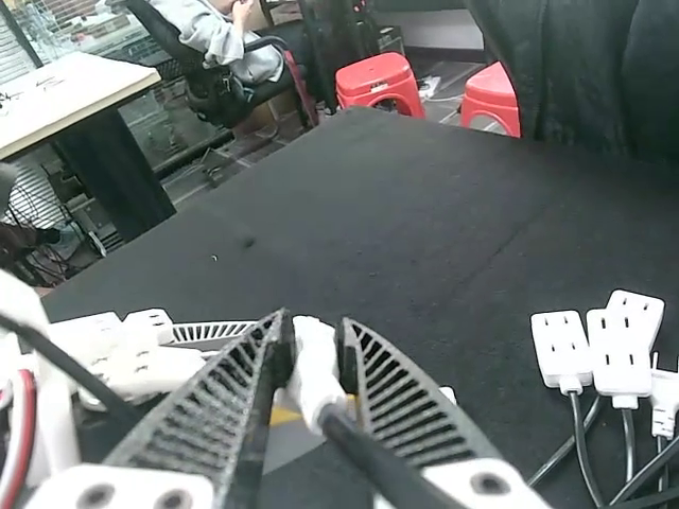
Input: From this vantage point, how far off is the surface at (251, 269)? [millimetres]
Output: 435 millimetres
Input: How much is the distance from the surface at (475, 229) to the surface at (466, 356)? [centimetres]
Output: 11.5 centimetres
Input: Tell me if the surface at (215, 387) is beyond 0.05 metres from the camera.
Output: Yes
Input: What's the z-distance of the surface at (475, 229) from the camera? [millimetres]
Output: 385 millimetres
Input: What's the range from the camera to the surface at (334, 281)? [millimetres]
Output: 393 millimetres
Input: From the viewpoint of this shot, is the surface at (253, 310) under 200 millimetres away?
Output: No
